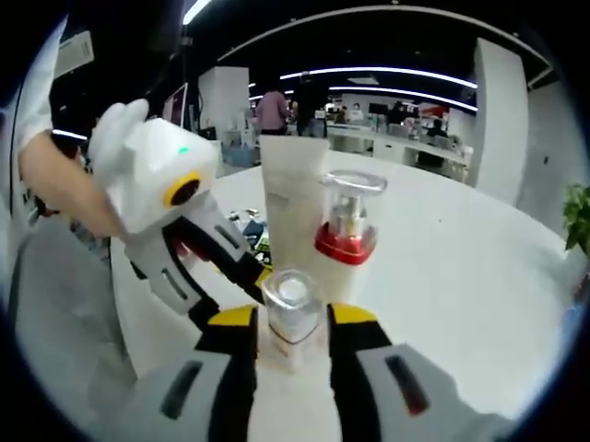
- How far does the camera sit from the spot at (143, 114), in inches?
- Around 3.1 in.
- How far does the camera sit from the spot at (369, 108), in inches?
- Around 169.8 in.
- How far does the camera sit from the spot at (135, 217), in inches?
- Around 3.2 in.
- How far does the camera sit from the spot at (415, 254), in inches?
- Around 11.2 in.
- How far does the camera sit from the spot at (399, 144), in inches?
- Around 72.4 in.
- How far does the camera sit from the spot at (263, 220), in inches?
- Around 15.6 in.
